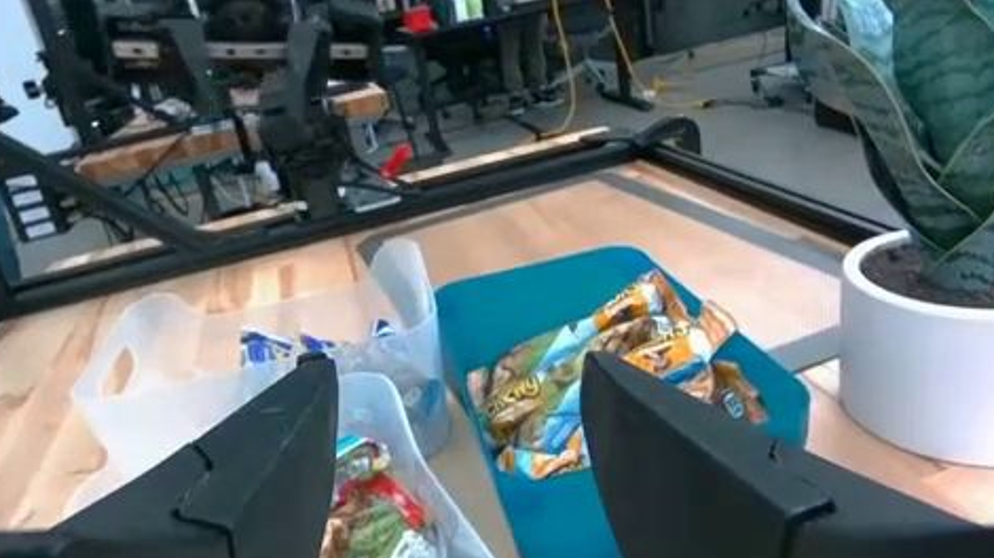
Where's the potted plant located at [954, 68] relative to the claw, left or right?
Right
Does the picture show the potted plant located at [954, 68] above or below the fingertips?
Above
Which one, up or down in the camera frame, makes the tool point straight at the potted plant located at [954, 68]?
Up
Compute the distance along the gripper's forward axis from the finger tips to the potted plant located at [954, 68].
18.0 centimeters
